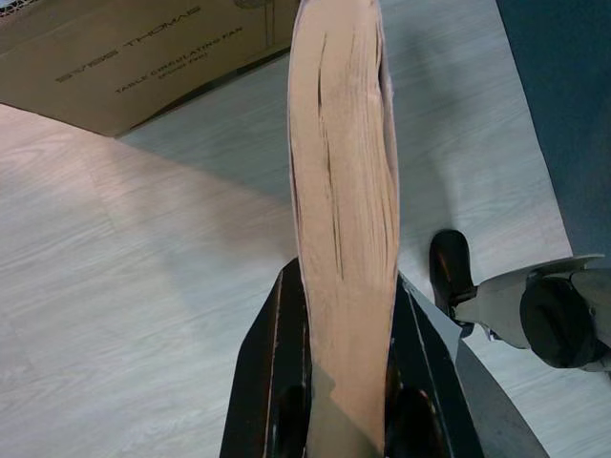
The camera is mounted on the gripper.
(1) Need depth of the thick book @ (x=344, y=191) from the camera. A rough figure will do. Spell it out.
Solution: seventy millimetres
(2) Need depth of the open cardboard box @ (x=115, y=57) from the camera. A rough figure will do. Spell it out.
Solution: three hundred sixty millimetres
(3) Need depth of the spot at pixel (x=194, y=179) from the camera. A rough figure will do. Spell it out.
Solution: six hundred forty-one millimetres
(4) Need depth of the spot at pixel (x=153, y=307) from the camera. A rough figure will do. Spell it out.
Solution: six hundred forty-nine millimetres
(5) Need depth of the spot at pixel (x=323, y=120) from the camera. A rough figure will do. Spell it out.
Solution: seventy-one millimetres
(6) Need depth of the spot at pixel (x=179, y=205) from the camera. A rough figure will do. Spell it out.
Solution: six hundred forty-two millimetres
